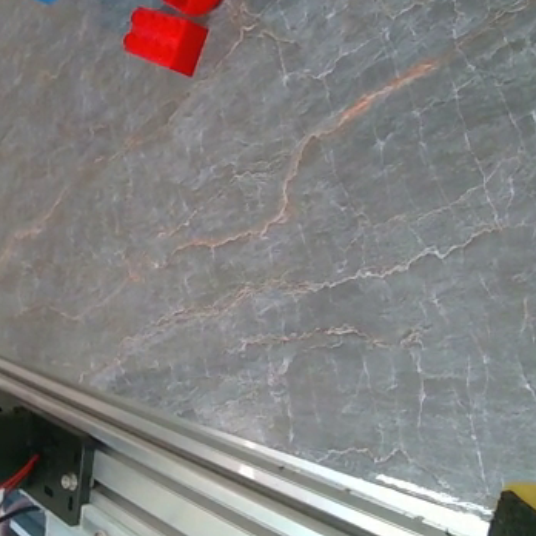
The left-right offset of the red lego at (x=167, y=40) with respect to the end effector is 1.4 centimeters left.
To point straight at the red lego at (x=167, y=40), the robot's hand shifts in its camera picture up.
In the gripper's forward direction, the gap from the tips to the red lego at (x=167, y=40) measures 35.2 centimeters.
